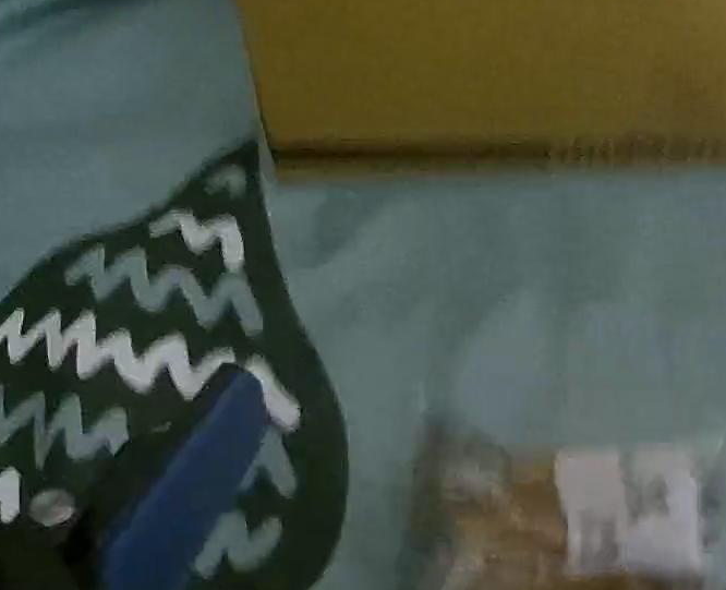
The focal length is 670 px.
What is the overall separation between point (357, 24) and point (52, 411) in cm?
14.0

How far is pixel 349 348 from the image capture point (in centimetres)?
18.6

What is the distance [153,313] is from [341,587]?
0.095 meters

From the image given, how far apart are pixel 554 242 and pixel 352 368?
2.83 inches

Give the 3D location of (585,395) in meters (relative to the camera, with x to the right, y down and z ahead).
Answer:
(0.058, 0.028, 0.170)

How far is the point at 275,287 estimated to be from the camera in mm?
198

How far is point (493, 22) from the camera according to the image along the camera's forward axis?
6.36 inches

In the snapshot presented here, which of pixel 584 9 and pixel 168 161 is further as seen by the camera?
pixel 168 161

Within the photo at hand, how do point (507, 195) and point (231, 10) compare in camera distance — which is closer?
point (507, 195)

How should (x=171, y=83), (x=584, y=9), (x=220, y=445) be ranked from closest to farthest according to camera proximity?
1. (x=220, y=445)
2. (x=584, y=9)
3. (x=171, y=83)

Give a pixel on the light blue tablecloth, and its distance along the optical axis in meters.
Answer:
[22,160], 0.240 meters

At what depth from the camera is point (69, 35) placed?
277mm

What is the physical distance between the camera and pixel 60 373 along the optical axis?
188 mm

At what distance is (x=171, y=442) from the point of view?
0.092 metres

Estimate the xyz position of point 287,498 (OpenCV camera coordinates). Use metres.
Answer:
(-0.021, 0.052, 0.165)

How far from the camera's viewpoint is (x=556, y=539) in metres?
0.134

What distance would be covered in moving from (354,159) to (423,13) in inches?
2.43

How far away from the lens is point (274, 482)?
0.168 meters
